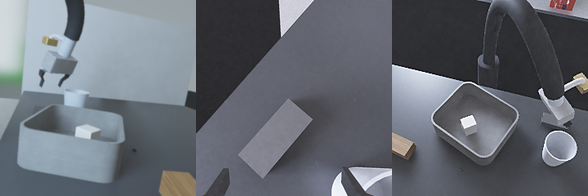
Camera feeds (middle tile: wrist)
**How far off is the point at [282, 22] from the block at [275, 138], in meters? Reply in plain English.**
The block at [275, 138] and the point at [282, 22] are 1.212 m apart.

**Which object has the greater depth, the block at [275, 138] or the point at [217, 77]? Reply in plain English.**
Checking the block at [275, 138] against the point at [217, 77], the farther from the camera turns out to be the point at [217, 77].

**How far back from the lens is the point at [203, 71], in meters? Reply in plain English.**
Relative to the camera, the point at [203, 71] sits at a depth of 0.726 m.

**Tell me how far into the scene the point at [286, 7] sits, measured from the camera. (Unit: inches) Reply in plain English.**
The distance between the lens and the point at [286, 7] is 51.0 in.

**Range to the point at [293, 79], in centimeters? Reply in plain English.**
The point at [293, 79] appears at a camera distance of 25.0 cm.

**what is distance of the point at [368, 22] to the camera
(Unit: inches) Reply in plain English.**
From the viewpoint of this photo, the point at [368, 22] is 10.8 in away.

